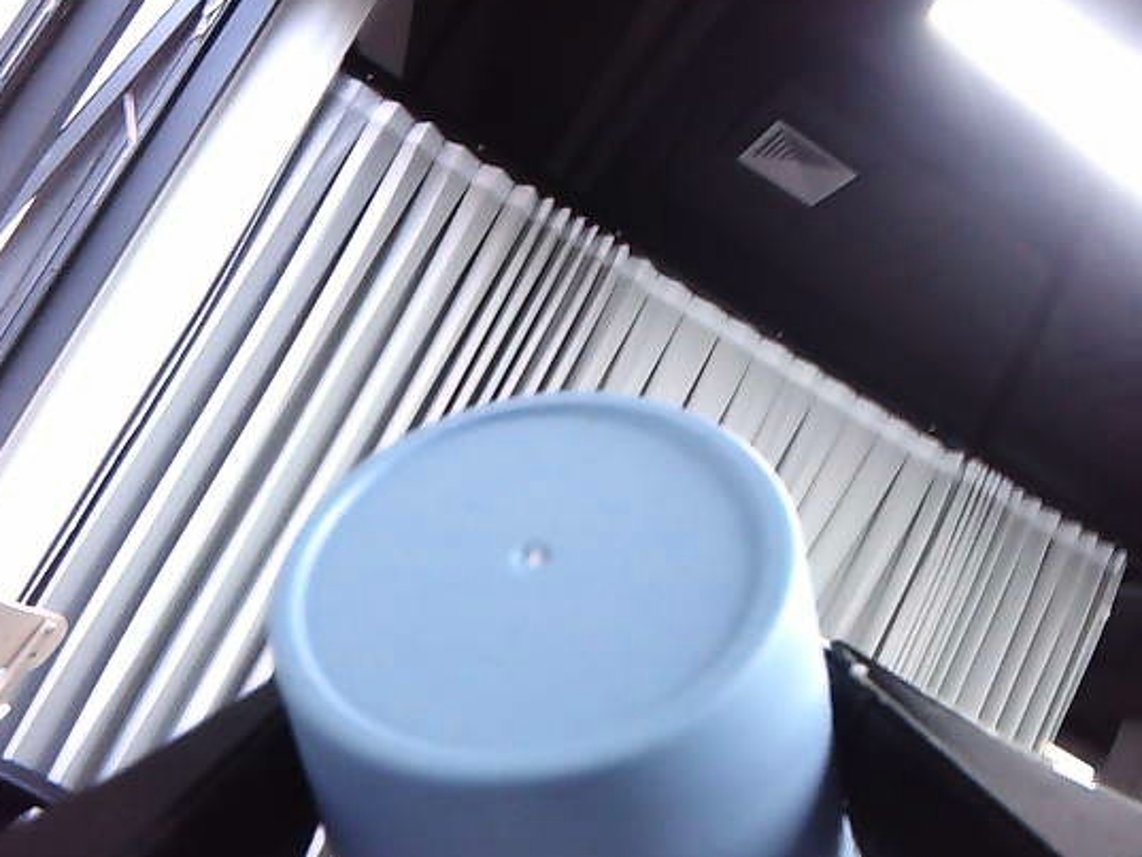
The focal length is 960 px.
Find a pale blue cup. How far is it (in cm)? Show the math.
Location: (553, 670)
Edges: (301, 752), (825, 675)
Apparent size = √((825 - 301)² + (752 - 675)²) = 530 px
Physical size ≈ 5.3 cm
Distance = focal length × physical size / apparent size = 960 × 5.3 / 530 = 9.6 cm
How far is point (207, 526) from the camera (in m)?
3.18
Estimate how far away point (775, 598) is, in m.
0.09
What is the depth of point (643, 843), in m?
0.09
